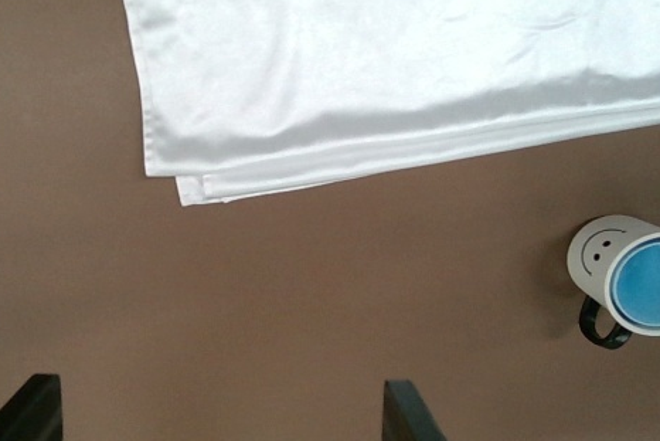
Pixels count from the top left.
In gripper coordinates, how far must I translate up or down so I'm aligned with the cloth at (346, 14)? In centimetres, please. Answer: up: 20.5
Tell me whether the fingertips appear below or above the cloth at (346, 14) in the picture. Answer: below
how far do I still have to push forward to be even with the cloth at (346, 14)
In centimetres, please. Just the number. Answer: 38.3
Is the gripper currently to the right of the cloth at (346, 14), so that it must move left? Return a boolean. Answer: false
